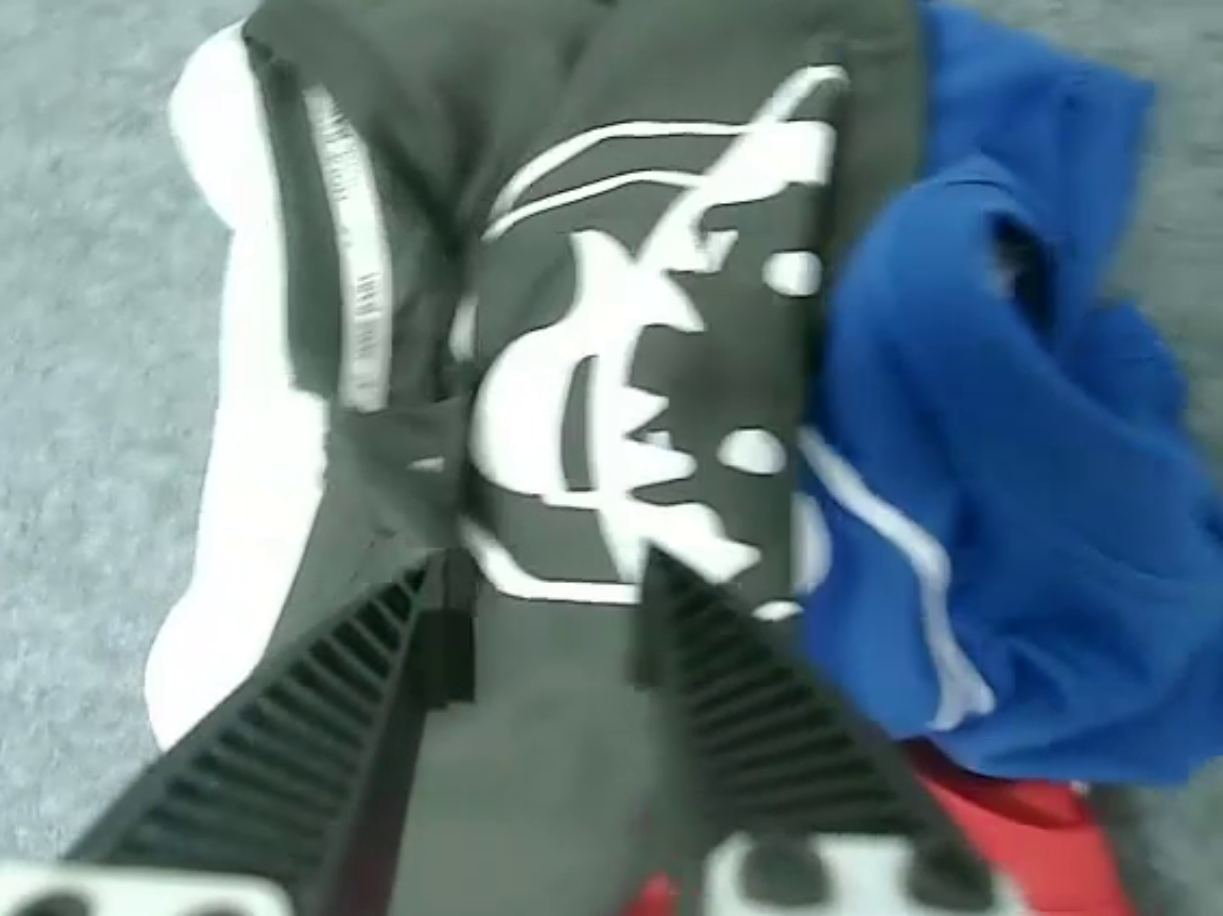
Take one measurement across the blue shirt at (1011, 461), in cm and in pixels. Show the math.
True span ≈ 16.8 cm
Edge pixels: (1011, 35), (1011, 776)
Span in pixels = 776 - 35 = 741 px
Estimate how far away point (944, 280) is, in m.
0.187
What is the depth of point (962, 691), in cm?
18.6
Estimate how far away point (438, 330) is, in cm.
24.1
